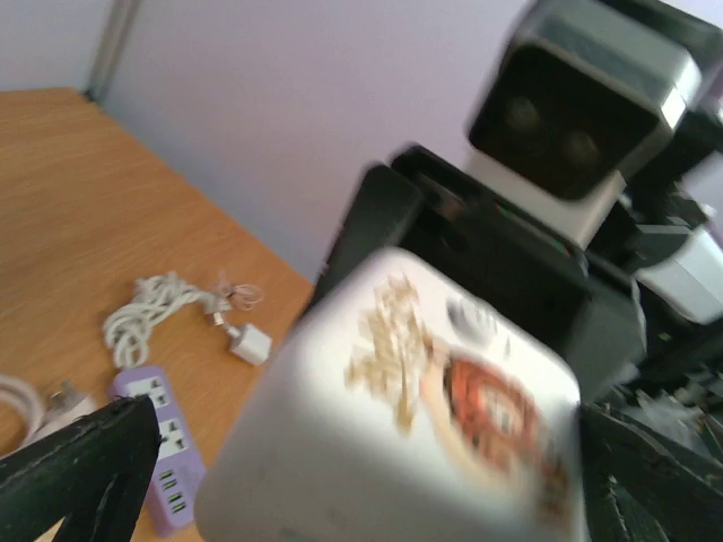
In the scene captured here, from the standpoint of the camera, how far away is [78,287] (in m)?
0.507

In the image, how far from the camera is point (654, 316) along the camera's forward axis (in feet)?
1.366

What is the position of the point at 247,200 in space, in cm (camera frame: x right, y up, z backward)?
(-20.1, 12.3, -80.6)

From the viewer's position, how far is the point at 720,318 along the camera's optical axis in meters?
0.376

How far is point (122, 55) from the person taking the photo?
760 millimetres

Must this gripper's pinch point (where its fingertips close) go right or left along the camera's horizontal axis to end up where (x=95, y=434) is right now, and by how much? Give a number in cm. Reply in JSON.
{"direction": "left", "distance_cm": 4.5}

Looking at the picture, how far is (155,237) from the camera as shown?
0.633 m

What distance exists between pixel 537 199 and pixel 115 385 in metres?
0.430

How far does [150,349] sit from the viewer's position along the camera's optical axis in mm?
511

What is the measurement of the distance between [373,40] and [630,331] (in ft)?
2.060

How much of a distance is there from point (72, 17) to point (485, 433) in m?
0.845

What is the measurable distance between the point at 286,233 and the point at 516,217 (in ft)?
2.253

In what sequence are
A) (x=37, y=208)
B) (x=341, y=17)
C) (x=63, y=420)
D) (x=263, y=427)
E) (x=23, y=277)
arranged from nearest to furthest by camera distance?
(x=263, y=427) → (x=63, y=420) → (x=23, y=277) → (x=37, y=208) → (x=341, y=17)

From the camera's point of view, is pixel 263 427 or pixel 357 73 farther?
pixel 357 73

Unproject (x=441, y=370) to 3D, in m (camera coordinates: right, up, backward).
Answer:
(0.015, -0.018, -0.078)

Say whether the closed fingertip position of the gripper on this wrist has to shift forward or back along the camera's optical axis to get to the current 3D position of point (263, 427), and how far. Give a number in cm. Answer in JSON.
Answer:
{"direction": "back", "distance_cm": 2.4}

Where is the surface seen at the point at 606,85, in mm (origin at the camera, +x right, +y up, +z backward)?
(59, 43, -104)

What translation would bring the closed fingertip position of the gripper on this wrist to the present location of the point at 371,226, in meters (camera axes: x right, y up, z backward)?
(0.003, 0.047, -0.042)

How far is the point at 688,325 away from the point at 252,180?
66.0 cm

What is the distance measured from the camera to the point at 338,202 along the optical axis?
76.6cm

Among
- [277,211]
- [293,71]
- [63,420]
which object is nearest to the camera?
[63,420]

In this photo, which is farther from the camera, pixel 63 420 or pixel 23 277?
pixel 23 277

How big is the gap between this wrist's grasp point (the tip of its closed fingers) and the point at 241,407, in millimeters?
477

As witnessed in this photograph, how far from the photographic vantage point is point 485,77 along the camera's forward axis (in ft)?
2.073

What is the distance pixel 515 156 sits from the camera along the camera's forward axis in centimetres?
13.4

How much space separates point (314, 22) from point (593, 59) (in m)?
0.652

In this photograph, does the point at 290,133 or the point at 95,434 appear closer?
the point at 95,434
